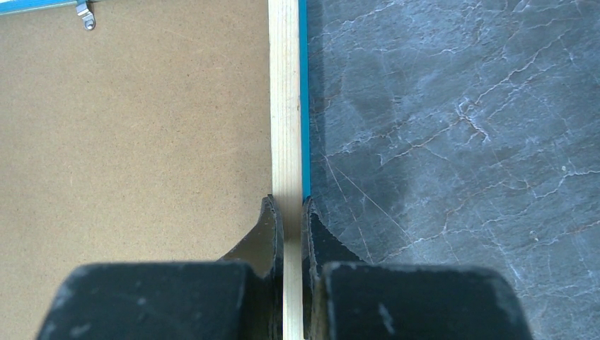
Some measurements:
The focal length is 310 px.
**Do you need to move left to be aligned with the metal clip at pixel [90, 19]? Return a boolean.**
True

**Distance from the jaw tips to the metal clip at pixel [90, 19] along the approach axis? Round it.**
Around 10 cm forward.

